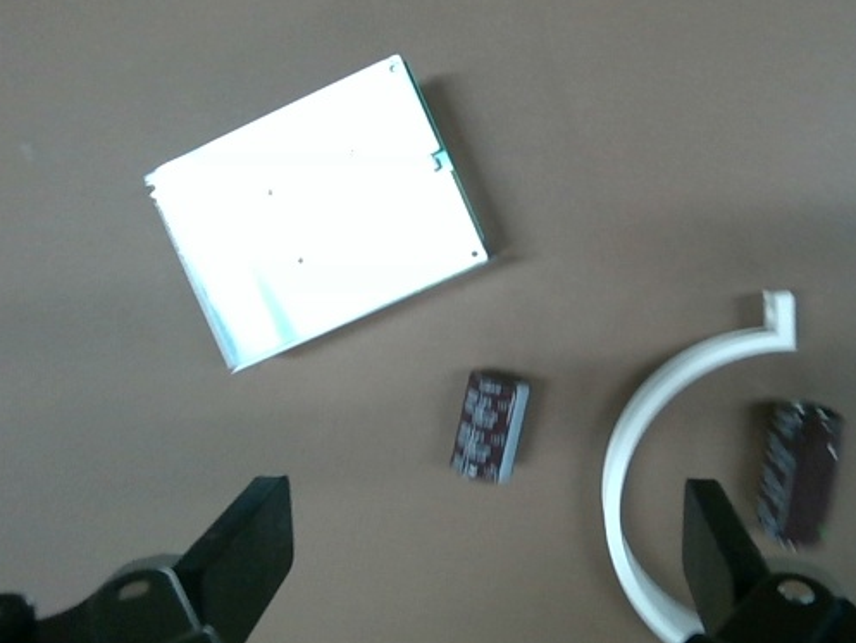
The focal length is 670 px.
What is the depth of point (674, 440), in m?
0.330
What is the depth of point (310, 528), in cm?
34.7
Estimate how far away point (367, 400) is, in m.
0.340
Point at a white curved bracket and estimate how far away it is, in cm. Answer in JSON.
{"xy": [670, 621], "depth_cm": 31.5}
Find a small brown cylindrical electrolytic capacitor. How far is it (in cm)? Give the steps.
Position in the image: (805, 428)
Opposite edges: (789, 543), (809, 403)
Apparent span = √((809 - 789)² + (543 - 403)²) = 141 px
Actual span ≈ 6.4 cm
Distance = focal length × actual span / apparent span = 670 × 6.4 / 141 = 30.4 cm
